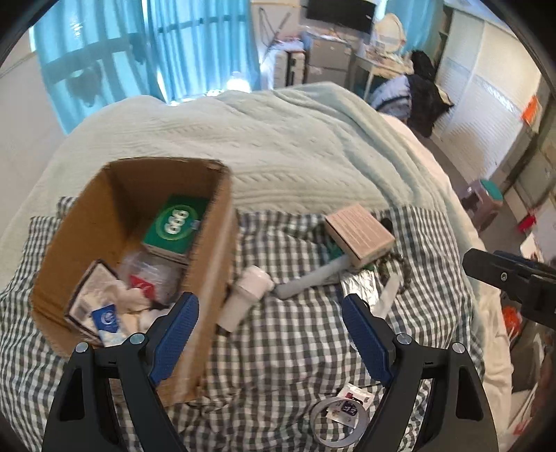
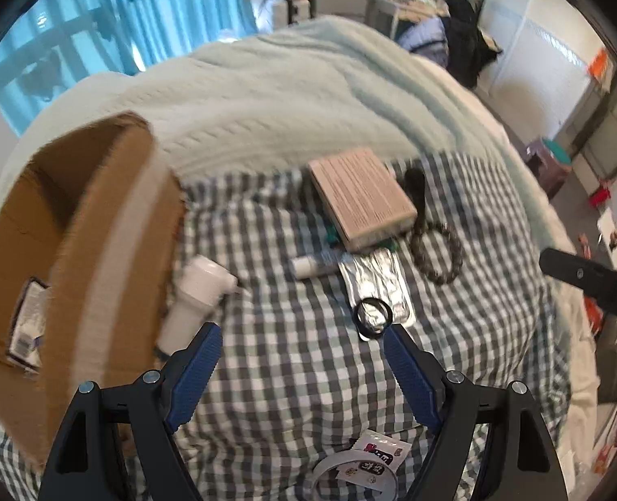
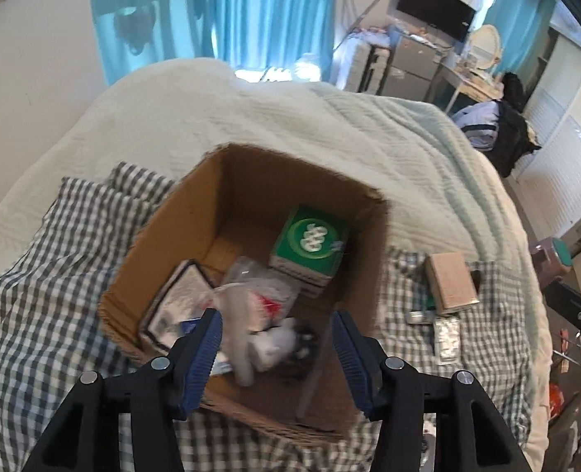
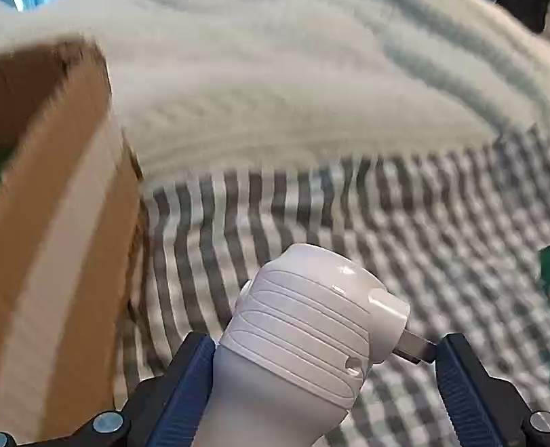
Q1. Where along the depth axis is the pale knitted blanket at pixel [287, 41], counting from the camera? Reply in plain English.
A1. 46.7 centimeters from the camera.

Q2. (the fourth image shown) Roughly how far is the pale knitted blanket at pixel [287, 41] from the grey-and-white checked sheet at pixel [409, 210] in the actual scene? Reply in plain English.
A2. About 26.9 centimeters, straight-line.

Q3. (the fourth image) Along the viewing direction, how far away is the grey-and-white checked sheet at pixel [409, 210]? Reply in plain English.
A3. Maybe 32.7 centimeters.

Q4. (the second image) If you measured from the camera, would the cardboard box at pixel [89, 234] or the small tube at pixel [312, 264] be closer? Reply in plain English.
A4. The cardboard box is closest.

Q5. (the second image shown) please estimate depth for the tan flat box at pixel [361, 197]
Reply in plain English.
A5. 22.8 centimeters.

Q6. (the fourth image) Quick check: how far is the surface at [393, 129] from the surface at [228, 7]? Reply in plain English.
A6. About 33.6 centimeters.

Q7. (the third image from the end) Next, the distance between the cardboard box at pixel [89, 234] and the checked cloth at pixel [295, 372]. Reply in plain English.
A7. Close to 19.0 centimeters.

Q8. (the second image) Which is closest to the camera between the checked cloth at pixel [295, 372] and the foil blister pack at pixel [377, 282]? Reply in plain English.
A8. The checked cloth.

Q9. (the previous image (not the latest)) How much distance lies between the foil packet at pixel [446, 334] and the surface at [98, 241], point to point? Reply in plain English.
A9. It's about 57.7 centimeters.

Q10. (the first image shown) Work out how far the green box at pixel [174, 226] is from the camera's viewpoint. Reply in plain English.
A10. Its depth is about 27.1 centimeters.

